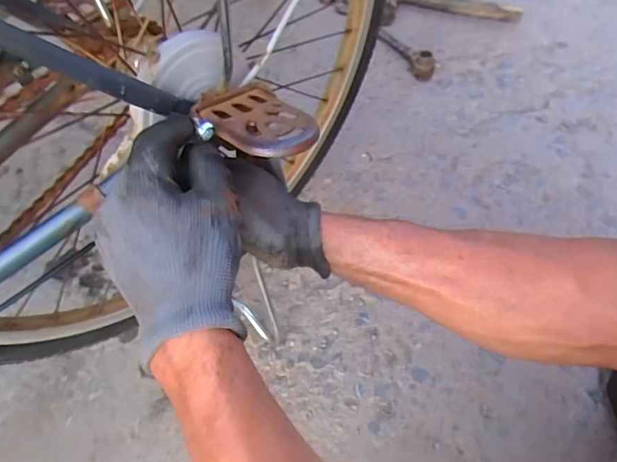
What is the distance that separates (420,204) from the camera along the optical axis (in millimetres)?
745

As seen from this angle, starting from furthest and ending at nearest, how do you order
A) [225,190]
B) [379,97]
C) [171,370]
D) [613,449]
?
1. [379,97]
2. [613,449]
3. [225,190]
4. [171,370]

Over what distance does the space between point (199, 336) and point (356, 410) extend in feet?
1.218

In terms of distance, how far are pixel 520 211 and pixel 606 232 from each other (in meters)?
0.123

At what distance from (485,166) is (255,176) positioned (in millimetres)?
526

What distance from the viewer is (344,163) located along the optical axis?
2.622 feet

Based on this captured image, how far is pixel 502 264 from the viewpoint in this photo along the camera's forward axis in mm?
342

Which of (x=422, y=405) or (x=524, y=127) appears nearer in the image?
(x=422, y=405)

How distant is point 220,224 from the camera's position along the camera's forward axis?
0.289 m

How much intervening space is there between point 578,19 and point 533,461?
0.899 m

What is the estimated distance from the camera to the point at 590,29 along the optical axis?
99.4cm

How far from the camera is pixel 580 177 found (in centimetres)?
76.8

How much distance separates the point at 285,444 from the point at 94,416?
16.05 inches

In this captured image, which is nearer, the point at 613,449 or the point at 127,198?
the point at 127,198

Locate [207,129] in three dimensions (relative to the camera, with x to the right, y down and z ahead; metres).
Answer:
(-0.066, -0.067, 0.321)

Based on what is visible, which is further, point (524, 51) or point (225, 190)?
point (524, 51)

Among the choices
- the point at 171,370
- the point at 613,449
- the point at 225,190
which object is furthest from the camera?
the point at 613,449

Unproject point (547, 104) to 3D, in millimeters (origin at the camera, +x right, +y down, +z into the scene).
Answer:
(425, -225, 866)

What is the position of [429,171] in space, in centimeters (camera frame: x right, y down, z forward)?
(19.5, -9.5, 78.6)

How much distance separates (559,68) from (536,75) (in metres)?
0.051

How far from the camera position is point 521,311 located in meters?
0.334

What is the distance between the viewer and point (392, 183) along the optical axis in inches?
30.51

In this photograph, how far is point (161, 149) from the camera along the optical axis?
0.980 ft
